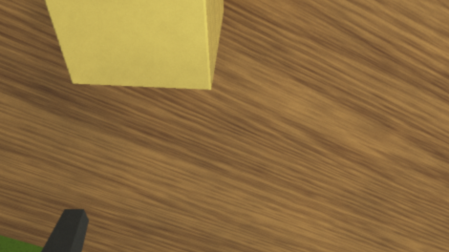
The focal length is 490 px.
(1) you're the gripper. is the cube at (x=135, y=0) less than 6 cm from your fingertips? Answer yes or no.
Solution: no
